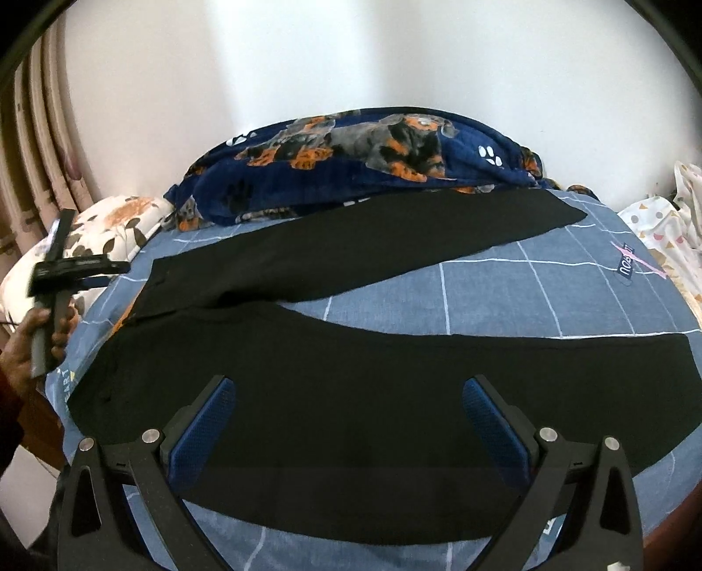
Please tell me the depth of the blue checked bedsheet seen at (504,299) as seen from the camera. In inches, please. 10.1
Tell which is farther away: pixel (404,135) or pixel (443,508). pixel (404,135)
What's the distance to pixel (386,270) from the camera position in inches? 12.5
